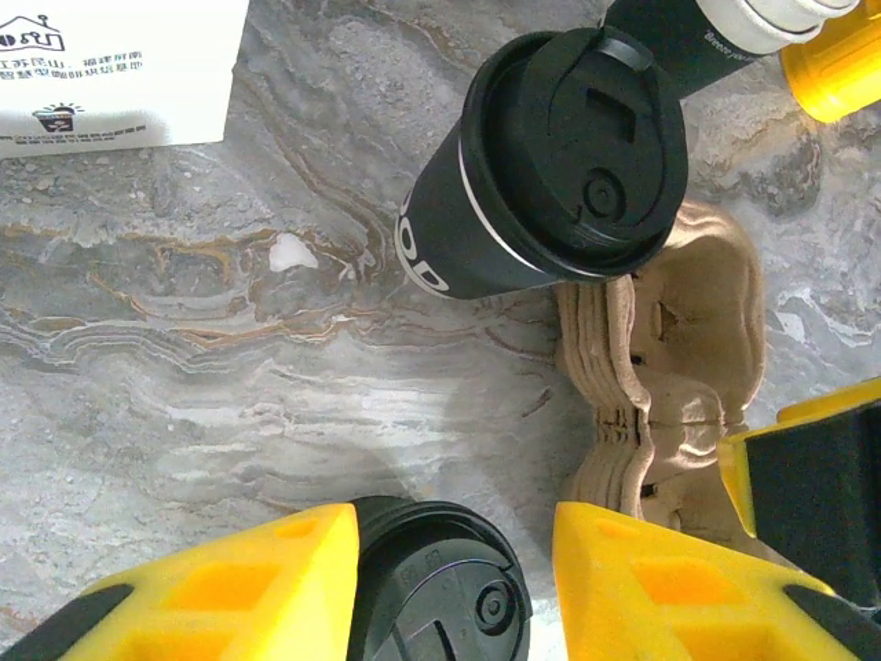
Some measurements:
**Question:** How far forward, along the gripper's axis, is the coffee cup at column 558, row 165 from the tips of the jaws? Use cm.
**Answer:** 10.0 cm

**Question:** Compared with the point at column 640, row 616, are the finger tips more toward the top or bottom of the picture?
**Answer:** Top

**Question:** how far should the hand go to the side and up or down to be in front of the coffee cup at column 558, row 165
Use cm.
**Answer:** Right: 3.1 cm, up: 4.7 cm

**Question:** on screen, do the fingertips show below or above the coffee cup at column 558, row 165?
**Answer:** Below

